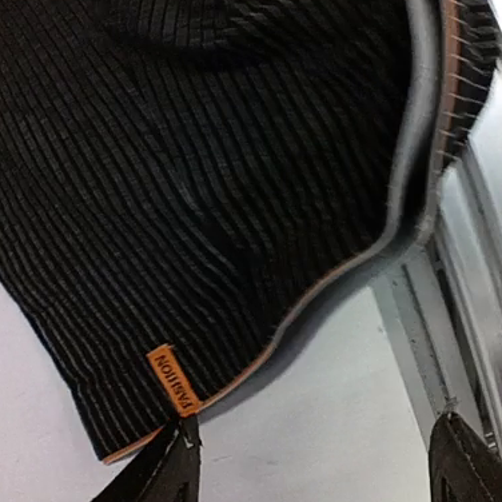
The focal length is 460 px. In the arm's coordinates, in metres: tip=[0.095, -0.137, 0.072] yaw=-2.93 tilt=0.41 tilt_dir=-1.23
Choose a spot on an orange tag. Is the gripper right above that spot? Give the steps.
Orange tag: at (171, 379)
Going straight down, the gripper lands at: (327, 339)
Error right in the picture ≈ -0.060 m
Error up in the picture ≈ -0.016 m
Picture right, in the arm's axes = (cos(yaw), sin(yaw)) = (cos(-2.93), sin(-2.93)) = (-0.978, -0.210)
Picture up, in the arm's axes = (-sin(yaw), cos(yaw)) = (0.210, -0.978)
Move = error right × picture right + error up × picture up = -0.060 × (-0.978, -0.210) + (-0.016) × (0.210, -0.978) = (0.055, 0.028) m
Target = tip + move = (0.095, -0.137) + (0.055, 0.028) = (0.150, -0.109) m
Length of the move = √(0.055² + 0.028²) = 0.062 m
Lined up (within 0.02 m)? 0.062 ≥ 0.02, so no
